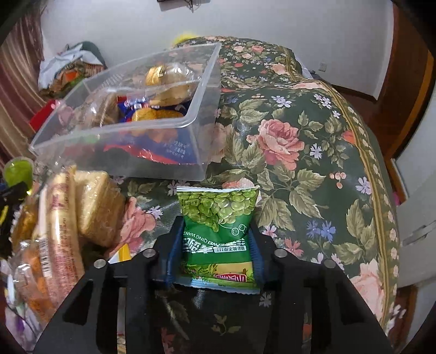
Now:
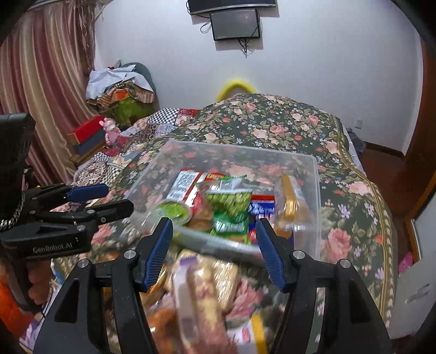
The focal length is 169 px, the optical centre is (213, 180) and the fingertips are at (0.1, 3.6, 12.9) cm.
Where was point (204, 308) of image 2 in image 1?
[50, 224]
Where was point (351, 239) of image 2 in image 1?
[299, 132]
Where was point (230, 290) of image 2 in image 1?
[94, 204]
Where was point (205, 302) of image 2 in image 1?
[51, 216]
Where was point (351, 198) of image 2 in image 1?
[292, 90]
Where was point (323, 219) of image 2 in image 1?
[249, 110]
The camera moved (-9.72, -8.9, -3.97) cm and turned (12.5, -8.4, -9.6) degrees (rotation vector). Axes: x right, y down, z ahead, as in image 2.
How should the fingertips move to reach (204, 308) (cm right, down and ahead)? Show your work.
Same point in image 1: (50, 224)
Lens distortion: too large to triangulate
Depth by eye ≈ 12.3 cm
Right of the camera ≈ -0.8 cm
Down from the camera ≈ 11.9 cm
Offset = (right, down, depth) − fingertips = (-0.8, 11.9, 12.3) − (0.1, 3.6, 12.9) = (-0.9, 8.3, -0.6) cm
If I closed now, would that point be between the fingertips? no
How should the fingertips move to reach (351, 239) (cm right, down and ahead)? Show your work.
Same point in image 1: (299, 132)
Lens distortion: too large to triangulate
Depth by eye ≈ 18.2 cm
Right of the camera ≈ 21.3 cm
Down from the camera ≈ 9.0 cm
Offset = (right, down, depth) − fingertips = (21.3, 9.0, 18.2) − (0.1, 3.6, 12.9) = (21.2, 5.4, 5.3) cm
If I closed now, would that point be between the fingertips? no
